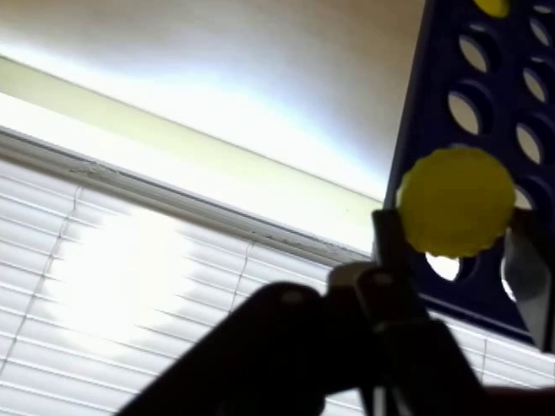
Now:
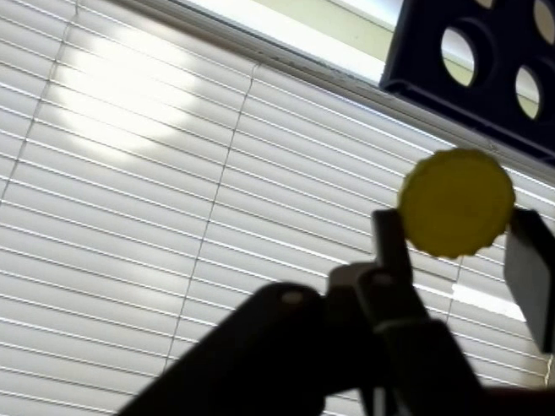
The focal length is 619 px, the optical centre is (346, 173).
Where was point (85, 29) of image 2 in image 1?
[83, 223]
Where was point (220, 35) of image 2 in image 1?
[215, 219]
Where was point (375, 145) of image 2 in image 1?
hidden
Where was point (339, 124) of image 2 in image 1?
hidden
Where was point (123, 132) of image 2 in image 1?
[116, 323]
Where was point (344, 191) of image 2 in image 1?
hidden
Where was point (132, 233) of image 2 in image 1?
out of view
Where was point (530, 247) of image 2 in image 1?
on the gripper
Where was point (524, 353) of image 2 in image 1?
out of view
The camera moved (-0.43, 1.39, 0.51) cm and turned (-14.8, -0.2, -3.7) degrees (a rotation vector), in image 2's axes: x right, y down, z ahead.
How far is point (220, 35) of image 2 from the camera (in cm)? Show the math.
Same point in image 1: (215, 219)
Lens distortion: small
With the camera's turn undone = (215, 219) rotated by (14.8, 0.2, 3.7) degrees = (218, 49)
Parallax in y = 49 - 35 = 14 px
Pixels from centre = 49 - 173 = -124 px
Depth = (focal length * move down - pixels from centre * move ahead) / parallax = (619 * 1.39 - (-124) * 0.51) / 14 = (860.41 - (-63.24)) / 14 = 923.65 / 14 = 66.0 cm
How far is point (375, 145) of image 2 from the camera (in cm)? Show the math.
Same point in image 1: hidden, so can't triangulate
Depth ~ 74.5 cm
